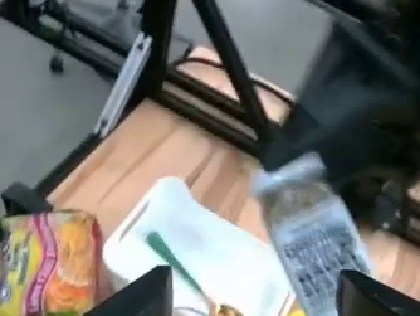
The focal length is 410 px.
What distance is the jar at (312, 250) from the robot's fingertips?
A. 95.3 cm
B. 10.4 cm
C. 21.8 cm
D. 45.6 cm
B.
